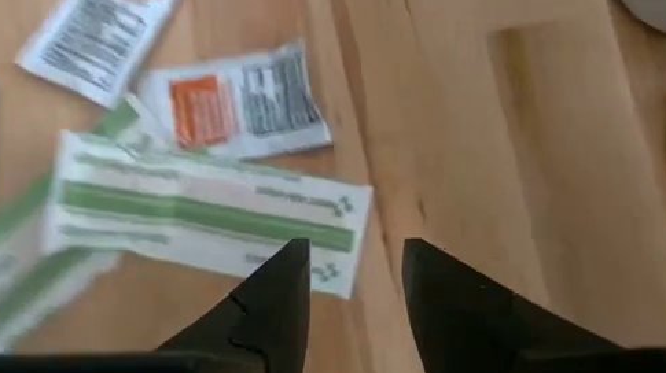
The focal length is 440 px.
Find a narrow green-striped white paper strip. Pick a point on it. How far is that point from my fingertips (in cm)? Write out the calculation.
Where the fingertips would meet: at (363, 254), depth ~ 10.9 cm
Narrow green-striped white paper strip: at (194, 210), depth ~ 13.1 cm
Forward = object depth - fingertip depth = 13.1 - 10.9 = 2.2 cm
Right of the fingertips ~ -4.8 cm
Down from the fingertips ~ -0.9 cm
Distance = sqrt(forward**2 + right**2 + down**2) = sqrt(2.2**2 + (-4.8)**2 + (-0.9)**2) = 5.4 cm
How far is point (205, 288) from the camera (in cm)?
13.0
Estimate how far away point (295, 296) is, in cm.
7.9
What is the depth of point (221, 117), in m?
0.134
